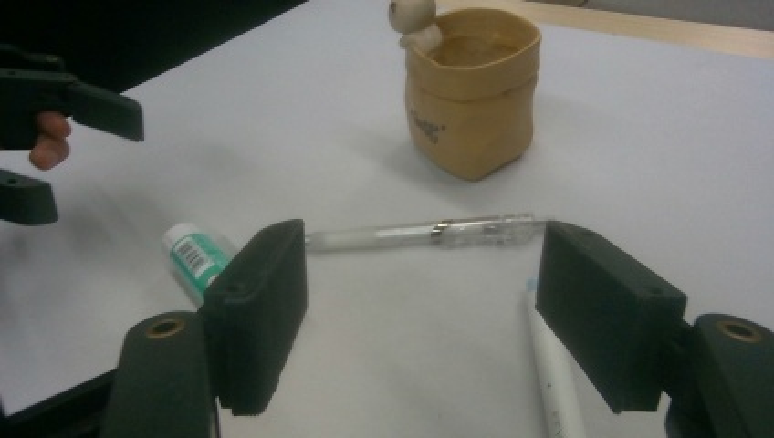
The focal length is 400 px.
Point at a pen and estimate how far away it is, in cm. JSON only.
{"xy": [504, 229], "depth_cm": 21.6}
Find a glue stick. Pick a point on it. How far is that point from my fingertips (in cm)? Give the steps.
Where the fingertips would meet: pixel (417, 242), depth ≈ 11.2 cm
Glue stick: pixel (199, 260), depth ≈ 21.0 cm
Ahead = object depth − fingertip depth = 21.0 − 11.2 = 9.8 cm
Right of the fingertips ≈ -10.8 cm
Down from the fingertips ≈ 1.5 cm
Total distance = √(ahead² + right² + down²) = √(9.8² + (-10.8)² + 1.5²) = 14.7 cm
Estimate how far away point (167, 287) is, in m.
0.233
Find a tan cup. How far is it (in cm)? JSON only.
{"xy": [471, 81], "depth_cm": 20.2}
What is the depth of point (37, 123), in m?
0.221
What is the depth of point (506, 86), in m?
0.208
